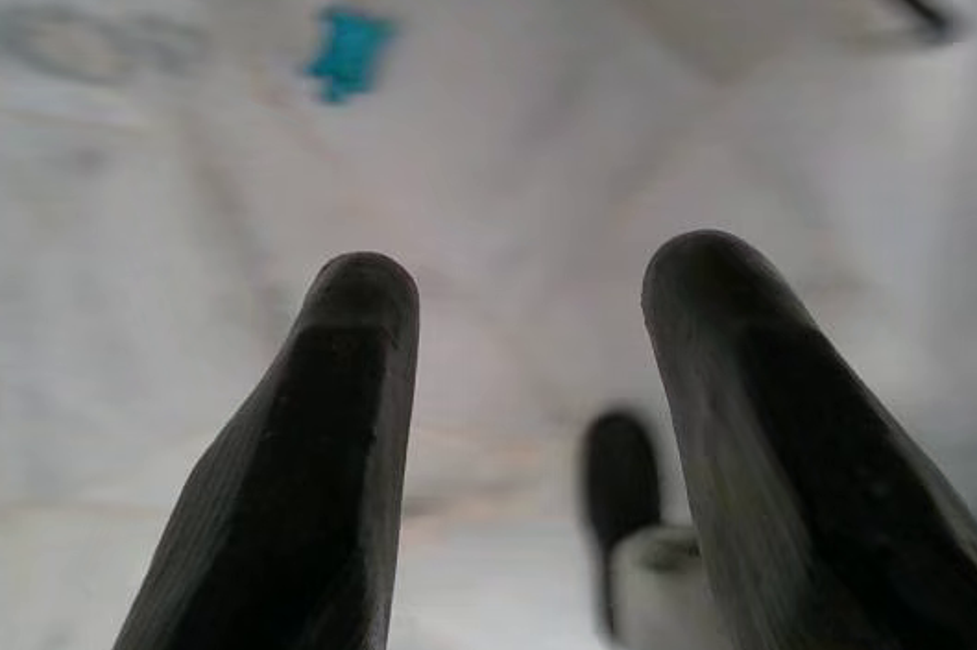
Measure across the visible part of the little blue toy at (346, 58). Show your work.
True size ≈ 9.2 cm
Opposite edges: (333, 104), (360, 12)
Size in pixels = √((360 - 333)² + (104 - 12)²) = 96 px
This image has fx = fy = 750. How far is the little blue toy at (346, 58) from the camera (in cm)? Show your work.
Depth = focal length × true size / size in pixels = 750 × 9.2 / 96 = 71.9 cm
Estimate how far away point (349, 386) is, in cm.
6.7
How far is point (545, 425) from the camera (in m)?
0.634
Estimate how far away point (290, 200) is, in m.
0.723
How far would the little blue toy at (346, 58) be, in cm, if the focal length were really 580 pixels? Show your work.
Depth = focal length × true size / size in pixels = 580 × 9.2 / 96 = 55.6 cm
